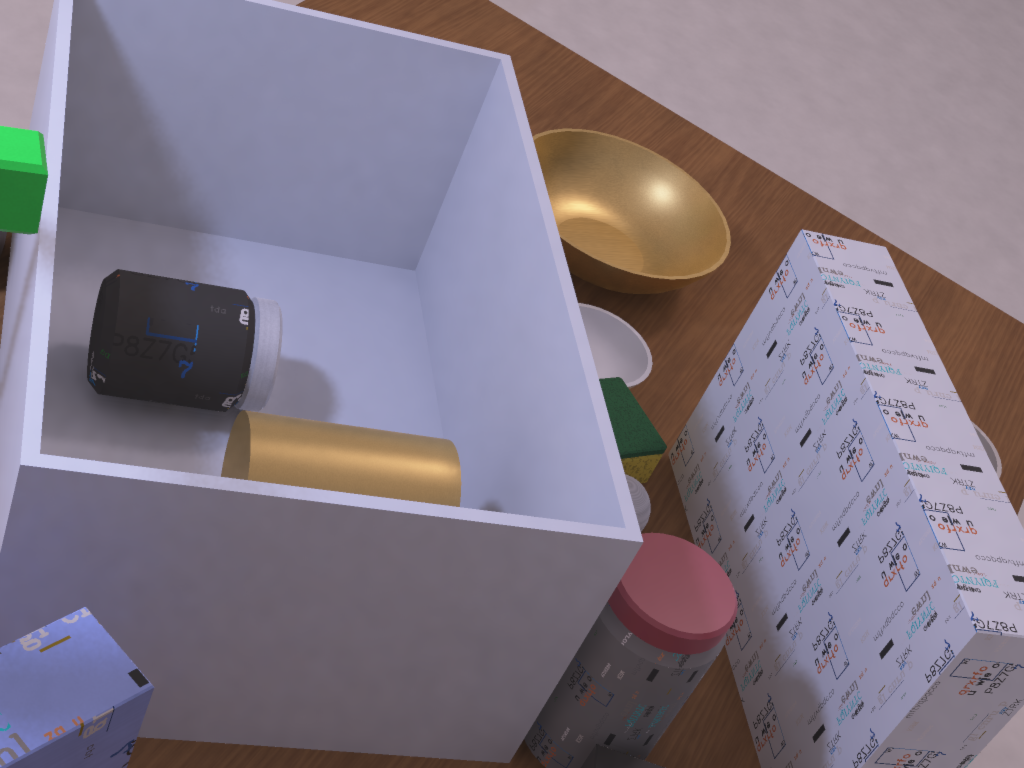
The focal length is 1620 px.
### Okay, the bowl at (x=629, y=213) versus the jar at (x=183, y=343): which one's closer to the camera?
jar

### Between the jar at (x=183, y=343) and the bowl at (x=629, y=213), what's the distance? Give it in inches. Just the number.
17.3

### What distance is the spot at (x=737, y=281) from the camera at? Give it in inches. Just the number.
47.0

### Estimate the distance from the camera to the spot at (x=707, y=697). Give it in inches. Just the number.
34.7

